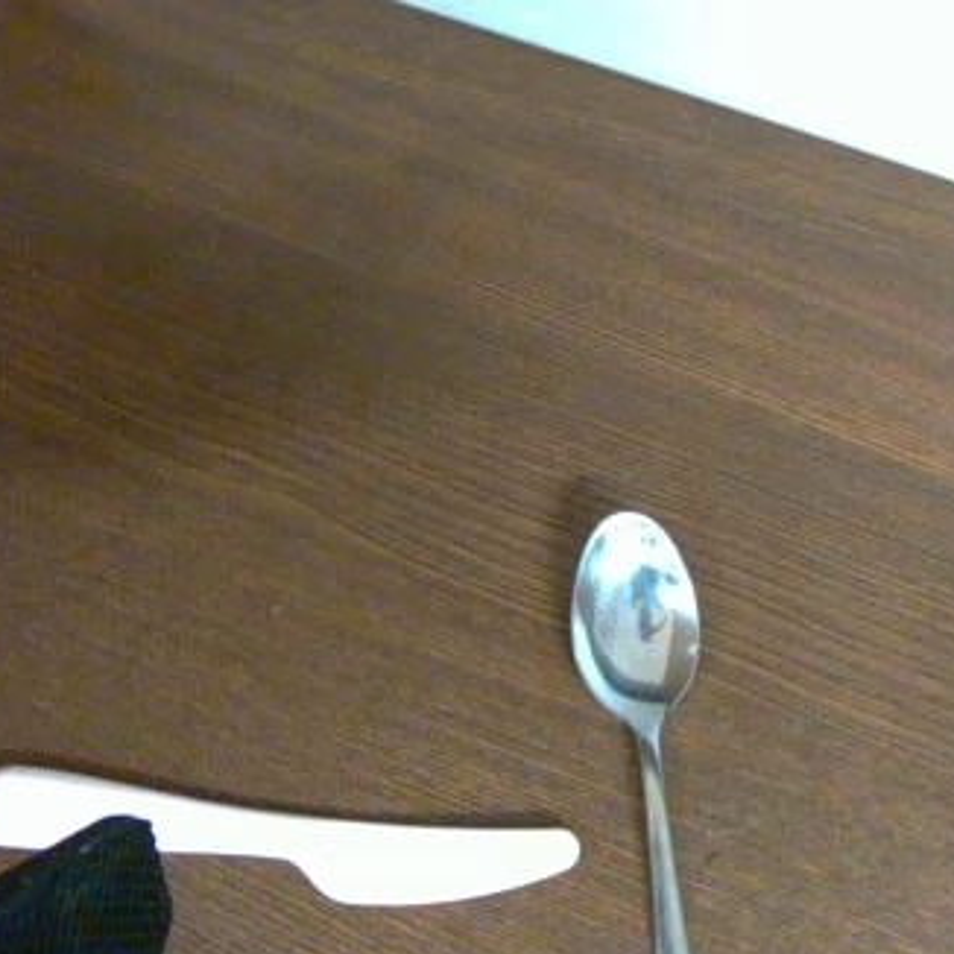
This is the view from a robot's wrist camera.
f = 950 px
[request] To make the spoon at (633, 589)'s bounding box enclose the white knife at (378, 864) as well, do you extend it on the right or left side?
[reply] left
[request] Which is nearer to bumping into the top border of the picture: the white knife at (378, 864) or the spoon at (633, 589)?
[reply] the spoon
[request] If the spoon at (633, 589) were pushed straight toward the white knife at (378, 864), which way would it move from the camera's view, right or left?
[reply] left
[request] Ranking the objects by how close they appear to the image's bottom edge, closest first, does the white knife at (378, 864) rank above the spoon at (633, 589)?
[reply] yes
